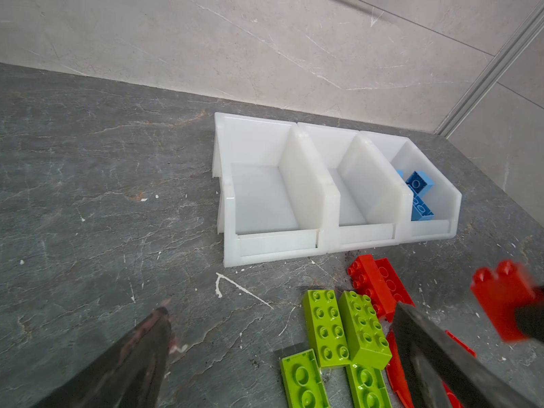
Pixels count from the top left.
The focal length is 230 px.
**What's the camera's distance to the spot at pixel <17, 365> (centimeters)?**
17.8

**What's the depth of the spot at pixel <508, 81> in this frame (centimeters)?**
59.5

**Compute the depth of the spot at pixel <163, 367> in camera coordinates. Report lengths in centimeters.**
9.9

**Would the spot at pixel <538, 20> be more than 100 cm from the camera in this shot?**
No.

